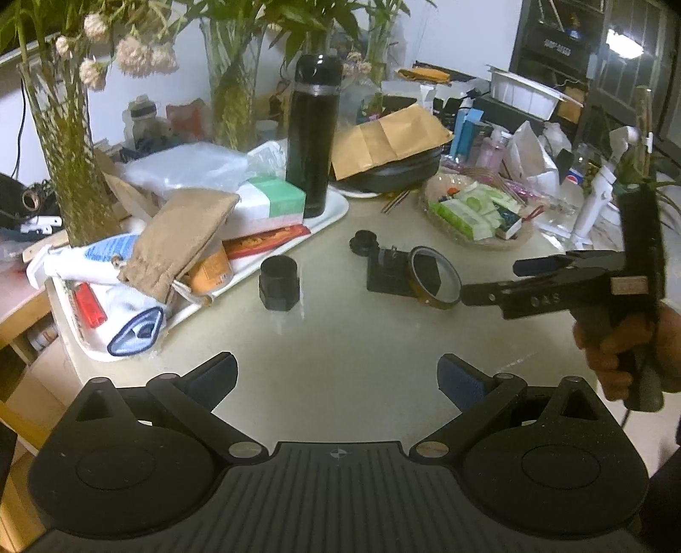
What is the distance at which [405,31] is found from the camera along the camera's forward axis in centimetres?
113.2

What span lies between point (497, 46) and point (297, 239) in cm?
134.3

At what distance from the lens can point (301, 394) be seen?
27.2 centimetres

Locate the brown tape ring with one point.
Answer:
(433,277)

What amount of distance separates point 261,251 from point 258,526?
37.5cm

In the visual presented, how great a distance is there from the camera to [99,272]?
0.964 feet

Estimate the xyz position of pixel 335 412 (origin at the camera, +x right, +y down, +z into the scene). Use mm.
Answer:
(-1, 114, 263)

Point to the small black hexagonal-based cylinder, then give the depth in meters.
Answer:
(279, 285), 0.317 meters

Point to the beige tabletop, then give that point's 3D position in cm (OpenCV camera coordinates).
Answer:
[340, 340], at (0.4, 5.9, 32.2)

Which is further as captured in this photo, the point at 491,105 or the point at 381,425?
the point at 491,105

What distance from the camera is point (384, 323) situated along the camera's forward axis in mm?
345

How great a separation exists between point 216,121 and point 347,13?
15.40 inches

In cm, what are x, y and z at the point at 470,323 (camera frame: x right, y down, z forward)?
(16.2, 4.8, 35.8)

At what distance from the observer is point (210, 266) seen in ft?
0.998

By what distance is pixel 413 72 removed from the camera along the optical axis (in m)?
0.766

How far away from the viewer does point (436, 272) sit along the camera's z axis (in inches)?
14.80

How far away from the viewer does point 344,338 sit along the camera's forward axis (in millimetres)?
324

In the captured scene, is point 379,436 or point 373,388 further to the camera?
point 373,388

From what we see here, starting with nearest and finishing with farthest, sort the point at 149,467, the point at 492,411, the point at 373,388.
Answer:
the point at 149,467 → the point at 492,411 → the point at 373,388

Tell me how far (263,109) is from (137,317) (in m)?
0.861
